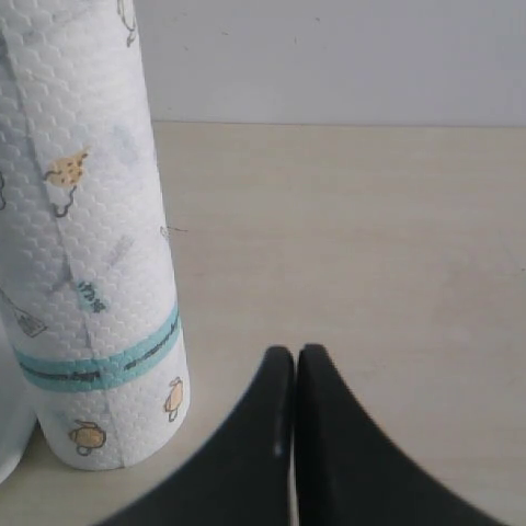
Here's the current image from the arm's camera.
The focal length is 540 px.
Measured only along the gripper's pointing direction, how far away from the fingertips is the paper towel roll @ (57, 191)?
About 3.8 inches
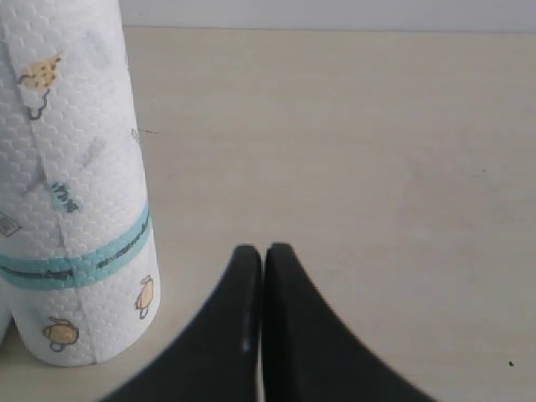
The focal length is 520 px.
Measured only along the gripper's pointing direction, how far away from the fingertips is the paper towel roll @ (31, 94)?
About 3.8 inches
